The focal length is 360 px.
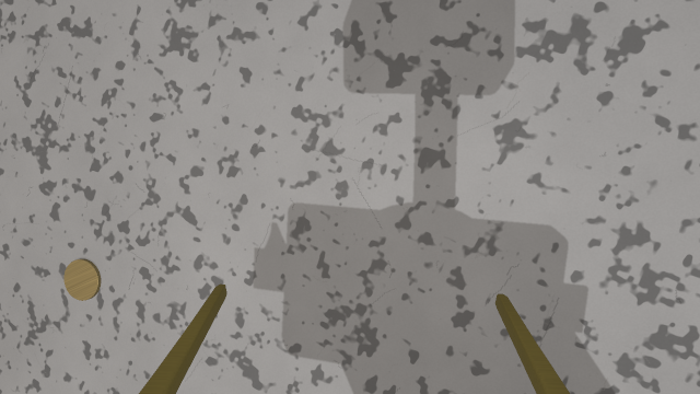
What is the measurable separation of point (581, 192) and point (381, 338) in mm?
100

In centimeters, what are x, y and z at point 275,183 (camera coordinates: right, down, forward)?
(-3.4, -0.6, 16.4)

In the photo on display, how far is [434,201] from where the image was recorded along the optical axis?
150mm

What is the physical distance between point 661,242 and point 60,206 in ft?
0.899

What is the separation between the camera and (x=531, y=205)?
142 millimetres

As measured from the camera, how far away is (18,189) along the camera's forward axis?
0.195 m

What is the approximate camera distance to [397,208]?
0.502 ft

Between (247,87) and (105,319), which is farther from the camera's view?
(105,319)

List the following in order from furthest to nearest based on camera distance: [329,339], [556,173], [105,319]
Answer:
[105,319] → [329,339] → [556,173]

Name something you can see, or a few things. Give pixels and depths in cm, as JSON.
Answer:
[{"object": "coin", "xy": [82, 279], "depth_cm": 18.6}]

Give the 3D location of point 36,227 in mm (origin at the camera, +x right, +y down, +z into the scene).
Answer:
(-168, 16, 193)

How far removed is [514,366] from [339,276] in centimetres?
8.0

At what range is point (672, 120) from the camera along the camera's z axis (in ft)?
0.431

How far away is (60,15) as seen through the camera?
185 mm

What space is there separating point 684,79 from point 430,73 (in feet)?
0.295

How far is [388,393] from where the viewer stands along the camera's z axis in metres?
0.156

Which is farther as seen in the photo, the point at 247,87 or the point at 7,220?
the point at 7,220

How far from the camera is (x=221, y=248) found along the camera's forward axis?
0.171 meters
